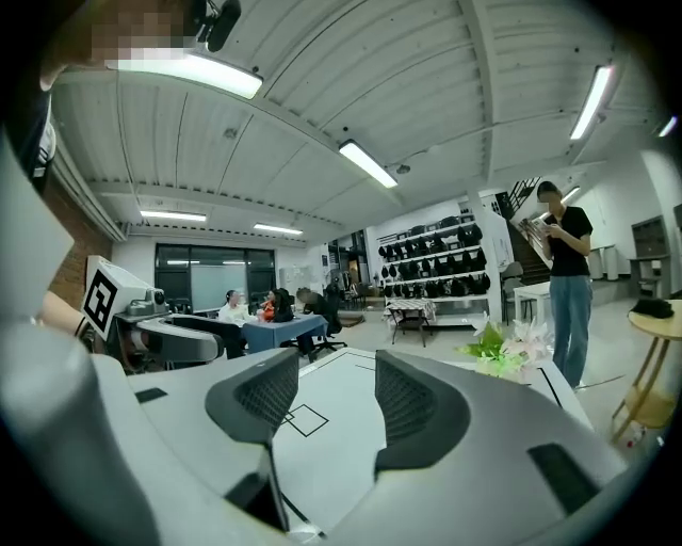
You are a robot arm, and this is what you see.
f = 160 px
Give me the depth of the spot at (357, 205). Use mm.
3619 mm or so.
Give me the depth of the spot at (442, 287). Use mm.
2637 mm or so.
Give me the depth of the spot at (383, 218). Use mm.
3977 mm or so.
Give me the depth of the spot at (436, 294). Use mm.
2736 mm or so.
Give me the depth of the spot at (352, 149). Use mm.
1516 mm or so.
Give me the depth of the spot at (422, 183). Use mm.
2822 mm or so.
